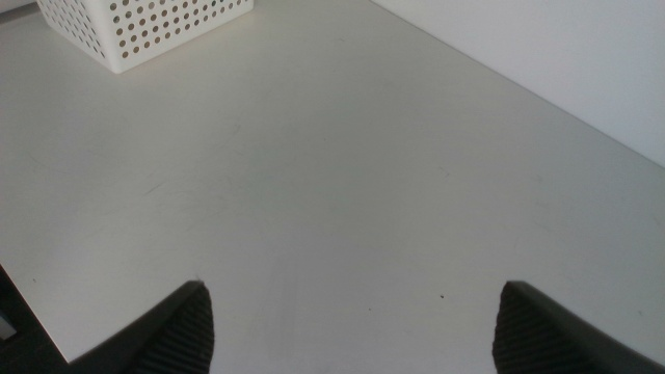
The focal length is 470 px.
Please determine how far apart the point at (241, 239) and the point at (396, 182) are. I need it in centimeters. Answer: 17.8
Of the two, the point at (180, 306) and the point at (290, 177), which one is farther back? Answer: point at (290, 177)
Guess how far the point at (611, 205) is from the lens. I need it in centimeters. Answer: 51.1
What's the distance between the point at (513, 273) and the point at (290, 177) (centimeters)? Answer: 24.5
Guess how far the point at (513, 273) is from the lens. I need it in centimeters. Answer: 44.9
Is the point at (396, 182) nearer the camera than the point at (7, 264), or is it the reverse? Answer: point at (7, 264)
How far is the point at (241, 239) from where the picture was taken (centimeters)? Answer: 45.5
